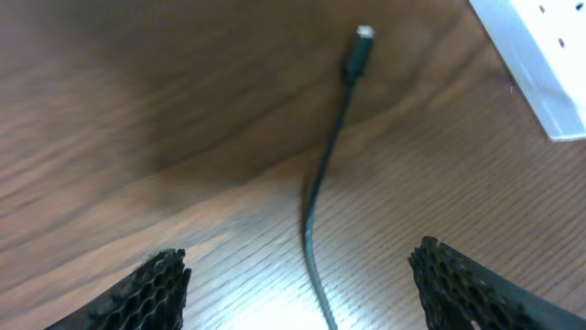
How much should the end effector move right or left, up or down, and forward or back to get to the white adapter? (Unit: centimetres) Answer: Right 14.3 centimeters / up 7.1 centimeters / forward 11.8 centimeters
